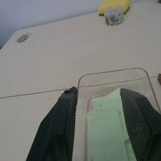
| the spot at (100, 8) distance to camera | 19.5 in |
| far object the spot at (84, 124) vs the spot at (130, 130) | the spot at (84, 124) |
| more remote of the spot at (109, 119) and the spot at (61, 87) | the spot at (61, 87) |
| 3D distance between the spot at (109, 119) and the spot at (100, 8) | 17.5 in |
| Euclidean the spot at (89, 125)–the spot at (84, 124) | 0.3 in |
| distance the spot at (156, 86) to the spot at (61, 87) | 7.1 in |
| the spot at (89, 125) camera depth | 7.8 in |
